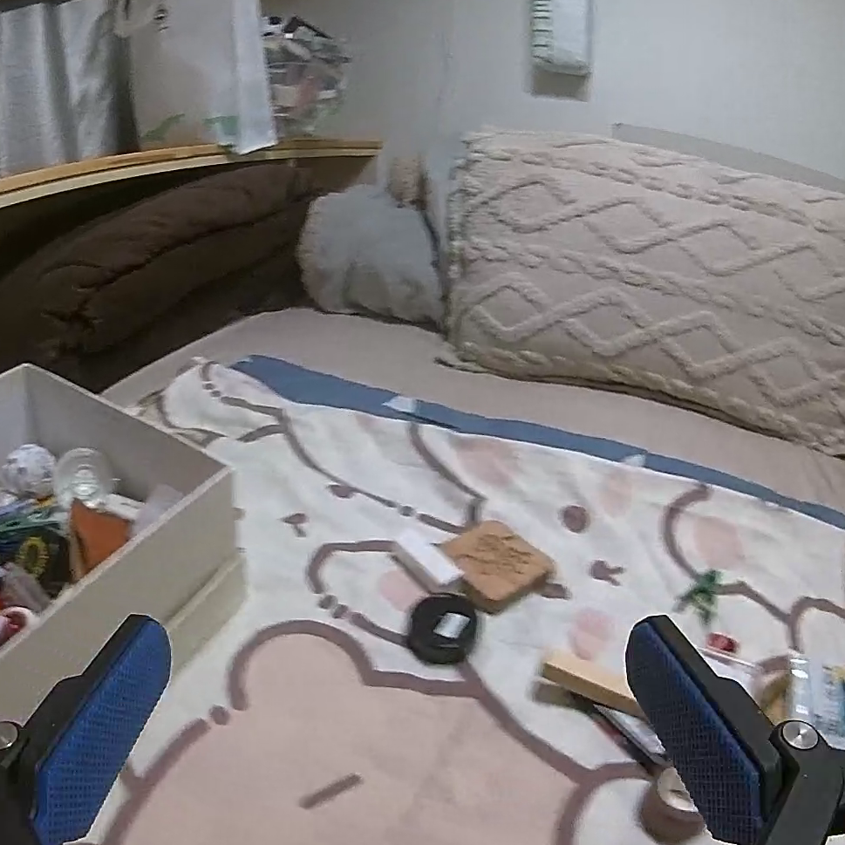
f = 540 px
If the wooden block at (563,670) is struck on the side facing toward the white eraser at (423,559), which way does it get knocked from the camera's view, left or right?
A. left
B. right
B
In standard image pixel coordinates, would the check x(the wooden block at (563,670)) < x(the white eraser) pass?
A. yes
B. no
B
